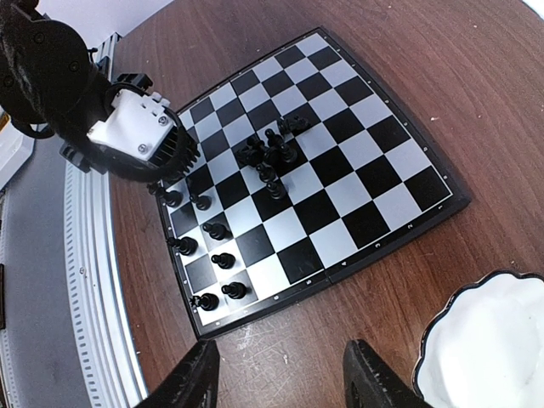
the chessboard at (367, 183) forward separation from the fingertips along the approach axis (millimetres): 168
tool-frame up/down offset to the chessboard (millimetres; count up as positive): +4
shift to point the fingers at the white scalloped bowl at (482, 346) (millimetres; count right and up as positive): [+162, -86]
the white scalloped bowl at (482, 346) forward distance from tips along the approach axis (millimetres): 47
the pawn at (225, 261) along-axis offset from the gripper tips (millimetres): 154
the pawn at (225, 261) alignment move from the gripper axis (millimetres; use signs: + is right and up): [-49, -68]
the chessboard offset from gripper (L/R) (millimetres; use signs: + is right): +78
